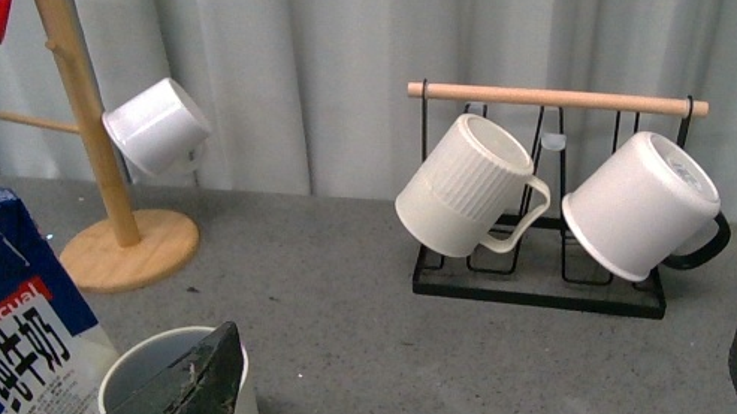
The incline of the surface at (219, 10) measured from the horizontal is 85°.
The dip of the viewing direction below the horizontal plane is 31°.
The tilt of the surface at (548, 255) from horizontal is 1°.
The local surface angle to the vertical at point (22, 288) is 4°.
